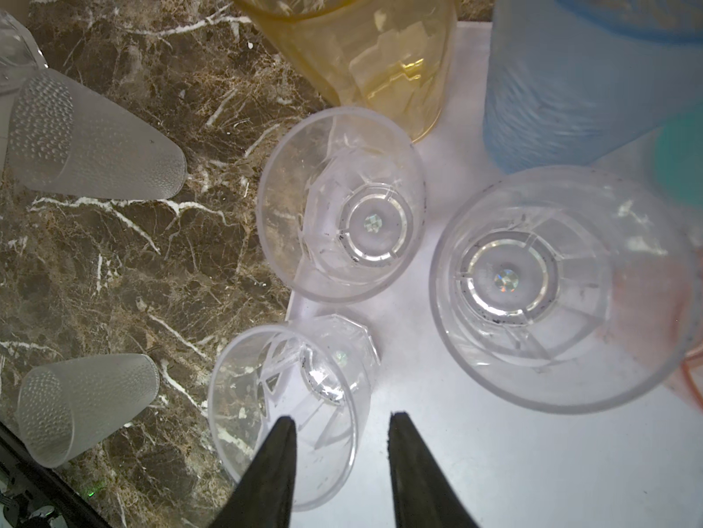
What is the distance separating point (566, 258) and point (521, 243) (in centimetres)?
2.5

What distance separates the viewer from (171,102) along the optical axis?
0.286m

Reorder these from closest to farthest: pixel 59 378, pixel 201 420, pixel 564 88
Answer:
pixel 564 88 → pixel 59 378 → pixel 201 420

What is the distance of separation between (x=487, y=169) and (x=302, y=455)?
214mm

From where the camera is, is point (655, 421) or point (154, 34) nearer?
point (655, 421)

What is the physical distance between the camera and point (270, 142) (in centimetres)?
25.1

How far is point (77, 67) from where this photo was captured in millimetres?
330

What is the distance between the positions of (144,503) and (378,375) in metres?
0.291

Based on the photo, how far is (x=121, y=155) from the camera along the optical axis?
0.215 m

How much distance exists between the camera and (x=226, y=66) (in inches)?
10.43

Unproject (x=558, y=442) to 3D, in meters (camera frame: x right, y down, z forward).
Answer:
(0.126, 0.102, 0.185)

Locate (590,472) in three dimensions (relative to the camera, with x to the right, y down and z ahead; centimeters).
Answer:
(14.1, 11.5, 18.0)

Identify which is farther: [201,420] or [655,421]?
[201,420]

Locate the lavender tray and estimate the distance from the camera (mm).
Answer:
(515,456), 192 mm

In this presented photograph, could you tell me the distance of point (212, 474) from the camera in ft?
0.893

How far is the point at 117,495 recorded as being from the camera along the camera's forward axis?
0.313 m

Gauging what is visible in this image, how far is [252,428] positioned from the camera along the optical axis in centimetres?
17.5

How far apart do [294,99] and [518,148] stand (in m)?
0.179
